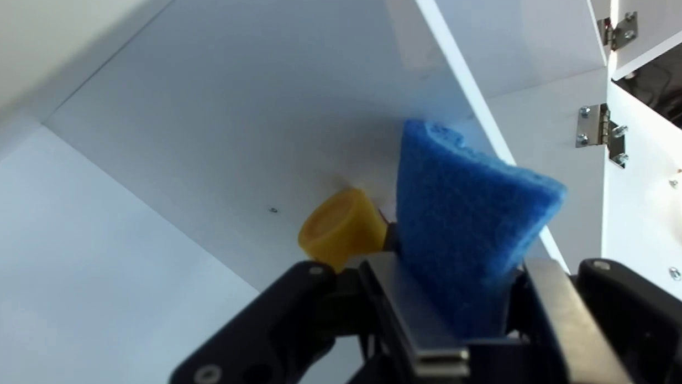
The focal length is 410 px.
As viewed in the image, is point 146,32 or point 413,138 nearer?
point 413,138

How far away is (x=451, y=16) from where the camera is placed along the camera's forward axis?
36.3 centimetres

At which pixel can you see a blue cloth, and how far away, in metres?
[471,207], 0.110 metres

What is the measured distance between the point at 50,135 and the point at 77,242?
0.245 feet

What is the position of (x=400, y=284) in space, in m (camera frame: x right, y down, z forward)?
(0.016, 0.025, 0.107)

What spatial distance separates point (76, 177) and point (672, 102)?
180.2 cm

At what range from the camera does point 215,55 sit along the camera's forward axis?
0.16 metres

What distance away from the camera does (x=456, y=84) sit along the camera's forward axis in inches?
5.05

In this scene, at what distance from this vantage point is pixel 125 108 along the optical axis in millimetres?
219

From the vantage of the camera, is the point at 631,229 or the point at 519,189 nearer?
the point at 519,189

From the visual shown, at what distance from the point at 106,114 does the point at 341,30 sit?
0.563ft

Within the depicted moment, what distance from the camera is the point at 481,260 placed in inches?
4.33

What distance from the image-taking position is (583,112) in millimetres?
324

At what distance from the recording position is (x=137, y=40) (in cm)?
17.1

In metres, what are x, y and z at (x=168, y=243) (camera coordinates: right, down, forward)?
(-0.138, 0.041, 0.325)

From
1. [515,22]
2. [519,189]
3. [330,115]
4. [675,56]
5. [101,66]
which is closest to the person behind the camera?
[519,189]

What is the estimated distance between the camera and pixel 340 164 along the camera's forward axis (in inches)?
7.17

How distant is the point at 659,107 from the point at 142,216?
1.76m
